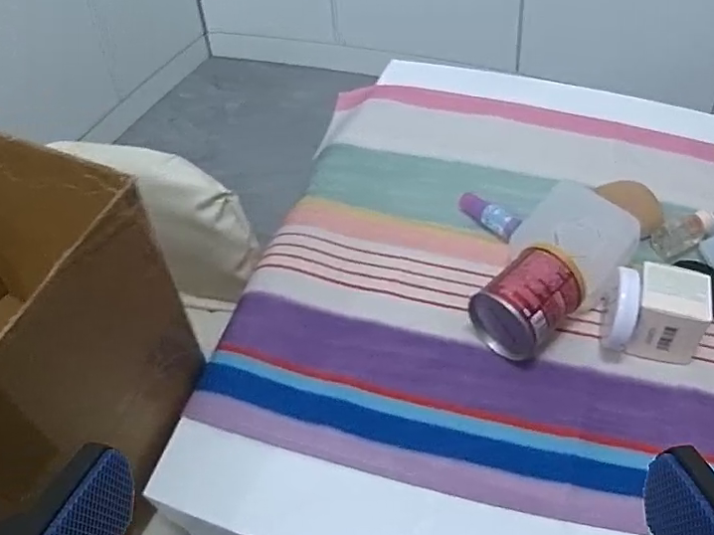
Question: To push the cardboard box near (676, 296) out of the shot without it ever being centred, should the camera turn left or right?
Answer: left

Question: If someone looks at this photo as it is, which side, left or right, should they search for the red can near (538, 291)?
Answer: right

